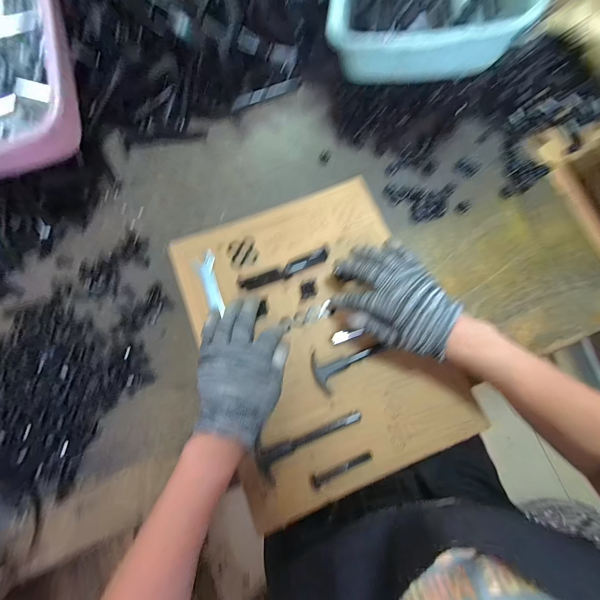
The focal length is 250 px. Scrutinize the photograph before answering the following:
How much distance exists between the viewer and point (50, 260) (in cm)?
36.3

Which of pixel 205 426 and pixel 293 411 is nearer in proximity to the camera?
pixel 205 426

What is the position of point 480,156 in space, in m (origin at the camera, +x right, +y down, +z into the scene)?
(0.290, -0.231, 0.407)

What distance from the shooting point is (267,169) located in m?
0.402

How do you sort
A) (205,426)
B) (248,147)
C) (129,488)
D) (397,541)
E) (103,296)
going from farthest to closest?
(248,147)
(103,296)
(129,488)
(205,426)
(397,541)

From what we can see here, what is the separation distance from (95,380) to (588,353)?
1450mm

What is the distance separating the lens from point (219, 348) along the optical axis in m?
0.265

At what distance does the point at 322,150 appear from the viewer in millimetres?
403

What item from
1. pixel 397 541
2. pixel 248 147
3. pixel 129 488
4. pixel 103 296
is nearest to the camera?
pixel 397 541

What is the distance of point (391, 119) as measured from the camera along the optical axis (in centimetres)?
39.1

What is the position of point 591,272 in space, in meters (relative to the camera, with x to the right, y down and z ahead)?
(0.419, -0.039, 0.363)

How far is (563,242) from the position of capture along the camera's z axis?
374 millimetres

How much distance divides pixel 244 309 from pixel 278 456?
0.574 feet

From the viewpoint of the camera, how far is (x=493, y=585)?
16.5cm

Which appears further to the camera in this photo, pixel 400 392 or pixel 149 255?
pixel 149 255

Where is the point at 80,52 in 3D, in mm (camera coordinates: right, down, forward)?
(-322, -363, 372)

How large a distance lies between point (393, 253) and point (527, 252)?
234mm

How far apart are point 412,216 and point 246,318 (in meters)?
0.287

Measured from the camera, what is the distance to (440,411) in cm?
31.6

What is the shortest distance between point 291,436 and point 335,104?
0.502 metres

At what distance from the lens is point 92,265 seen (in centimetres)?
35.9

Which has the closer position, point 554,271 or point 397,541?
point 397,541

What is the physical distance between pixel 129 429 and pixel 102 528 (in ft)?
0.333
